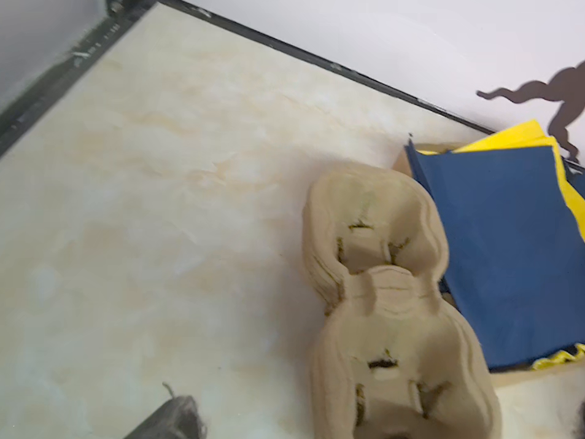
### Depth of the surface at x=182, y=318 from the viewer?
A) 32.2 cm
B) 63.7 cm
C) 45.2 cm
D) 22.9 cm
A) 32.2 cm

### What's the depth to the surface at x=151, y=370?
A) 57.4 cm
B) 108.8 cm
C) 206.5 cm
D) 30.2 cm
D) 30.2 cm

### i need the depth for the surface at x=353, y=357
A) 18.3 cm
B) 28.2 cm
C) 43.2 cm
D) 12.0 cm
B) 28.2 cm

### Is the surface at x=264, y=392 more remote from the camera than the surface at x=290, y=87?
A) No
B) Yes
A) No

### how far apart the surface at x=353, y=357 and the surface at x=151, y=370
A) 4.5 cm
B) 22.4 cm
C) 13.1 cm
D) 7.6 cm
C) 13.1 cm

